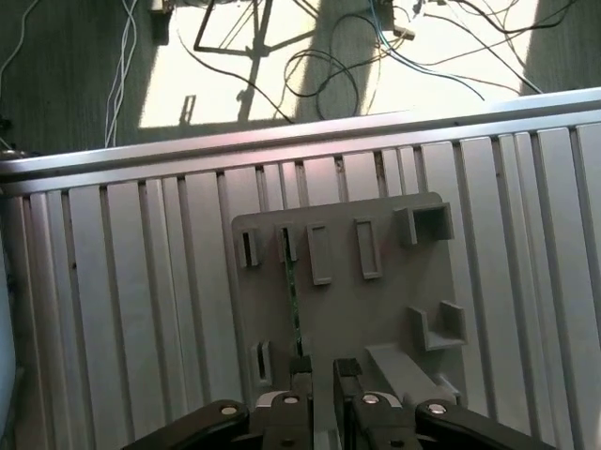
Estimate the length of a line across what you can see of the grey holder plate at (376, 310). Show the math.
Actual size ≈ 20.8 cm
Edges: (241, 328), (453, 299)
Apparent size = √((453 − 241)² + (328 − 299)²) = 214 px
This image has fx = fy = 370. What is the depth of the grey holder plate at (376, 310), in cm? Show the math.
Depth = focal length × actual size / apparent size = 370 × 20.8 / 214 = 36.0 cm
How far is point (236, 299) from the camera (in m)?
0.369
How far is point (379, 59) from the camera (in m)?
1.229
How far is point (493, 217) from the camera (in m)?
0.369
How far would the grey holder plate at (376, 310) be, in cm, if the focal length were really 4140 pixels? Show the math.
Depth = focal length × actual size / apparent size = 4140 × 20.8 / 214 = 402.4 cm
